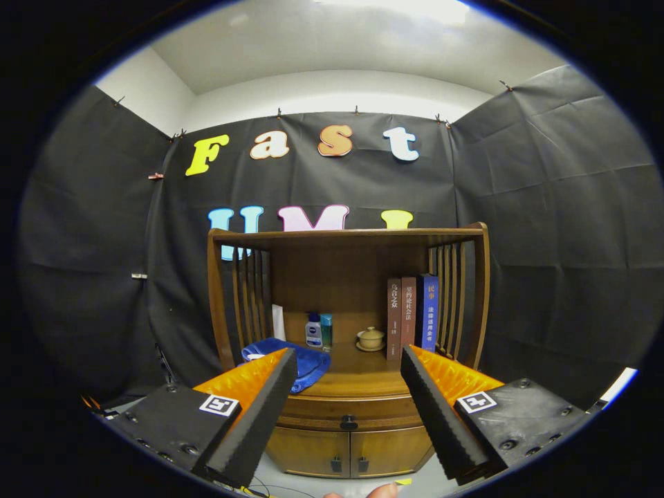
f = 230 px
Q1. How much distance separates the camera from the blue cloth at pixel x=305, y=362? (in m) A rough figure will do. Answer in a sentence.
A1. In camera coordinates, the blue cloth at pixel x=305, y=362 has a depth of 0.45 metres.

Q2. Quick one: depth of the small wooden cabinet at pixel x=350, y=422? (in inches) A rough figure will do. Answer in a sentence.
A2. The small wooden cabinet at pixel x=350, y=422 has a depth from the camera of 14 inches.

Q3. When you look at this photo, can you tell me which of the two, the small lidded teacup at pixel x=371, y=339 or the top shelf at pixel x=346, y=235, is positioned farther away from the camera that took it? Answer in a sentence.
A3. Of the small lidded teacup at pixel x=371, y=339 and the top shelf at pixel x=346, y=235, the more remote from the camera is the small lidded teacup.

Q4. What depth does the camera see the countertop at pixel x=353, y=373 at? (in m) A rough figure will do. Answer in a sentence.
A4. The range from the camera to the countertop at pixel x=353, y=373 is 0.48 metres.

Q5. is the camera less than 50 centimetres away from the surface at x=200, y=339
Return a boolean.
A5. False

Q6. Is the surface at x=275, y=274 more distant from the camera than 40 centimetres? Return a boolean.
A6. True

